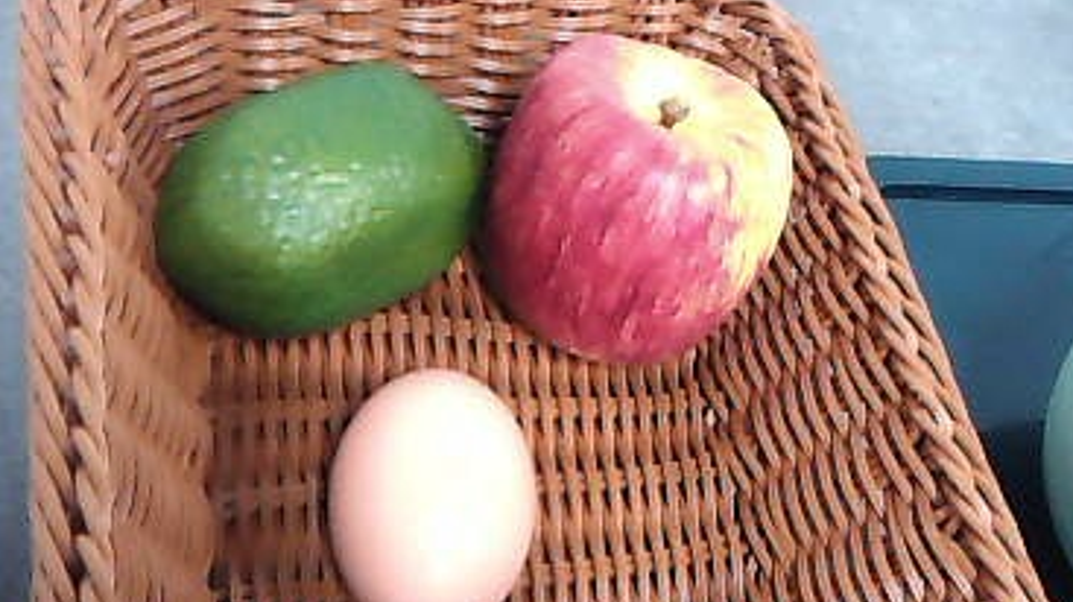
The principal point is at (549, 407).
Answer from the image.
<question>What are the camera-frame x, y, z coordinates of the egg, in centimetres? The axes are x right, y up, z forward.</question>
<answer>(-2.4, -1.4, 27.1)</answer>
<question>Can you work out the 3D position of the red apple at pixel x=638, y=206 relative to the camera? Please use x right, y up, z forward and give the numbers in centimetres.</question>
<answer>(2.0, 4.4, 29.1)</answer>
